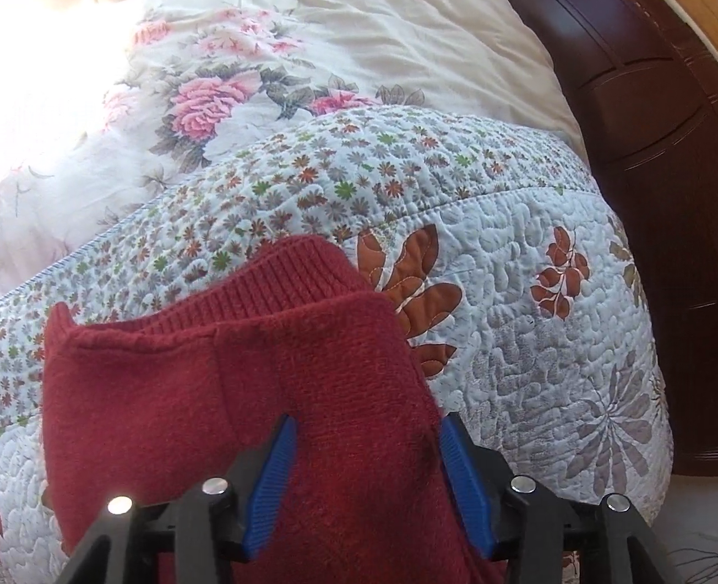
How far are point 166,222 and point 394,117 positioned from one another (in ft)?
0.708

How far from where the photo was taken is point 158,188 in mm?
381

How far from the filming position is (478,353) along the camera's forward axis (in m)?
0.262

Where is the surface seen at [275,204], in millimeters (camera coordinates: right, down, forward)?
(-60, -64, 234)

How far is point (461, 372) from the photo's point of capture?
0.839 feet

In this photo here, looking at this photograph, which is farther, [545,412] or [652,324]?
[652,324]

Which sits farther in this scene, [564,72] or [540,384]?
[564,72]

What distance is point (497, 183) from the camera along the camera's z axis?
26.1 centimetres

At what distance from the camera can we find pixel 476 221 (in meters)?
0.251

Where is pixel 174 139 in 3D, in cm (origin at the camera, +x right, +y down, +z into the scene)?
(-26.3, -22.7, 39.9)

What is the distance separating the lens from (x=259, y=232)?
0.764ft

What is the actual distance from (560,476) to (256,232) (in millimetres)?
374

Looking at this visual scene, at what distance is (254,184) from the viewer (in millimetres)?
240

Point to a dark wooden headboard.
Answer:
(699, 205)

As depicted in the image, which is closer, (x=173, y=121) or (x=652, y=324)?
(x=173, y=121)

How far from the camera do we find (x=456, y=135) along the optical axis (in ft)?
0.874

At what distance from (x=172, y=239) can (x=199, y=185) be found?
0.195ft

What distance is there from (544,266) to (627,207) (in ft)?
1.883
